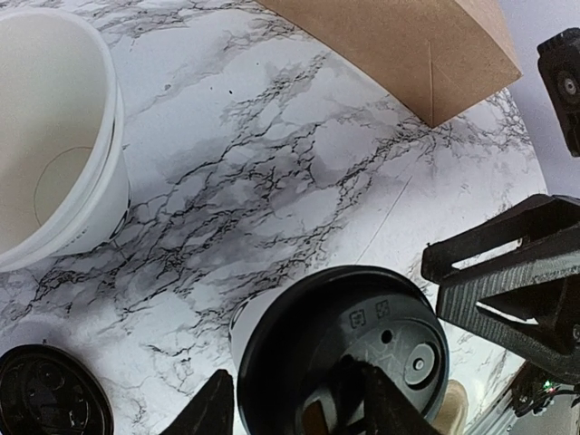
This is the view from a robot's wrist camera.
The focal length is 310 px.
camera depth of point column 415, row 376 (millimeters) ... 99
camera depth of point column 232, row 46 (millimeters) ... 225
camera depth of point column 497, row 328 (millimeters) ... 93
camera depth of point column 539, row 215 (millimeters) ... 116
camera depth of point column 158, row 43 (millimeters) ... 202
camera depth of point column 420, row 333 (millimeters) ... 100
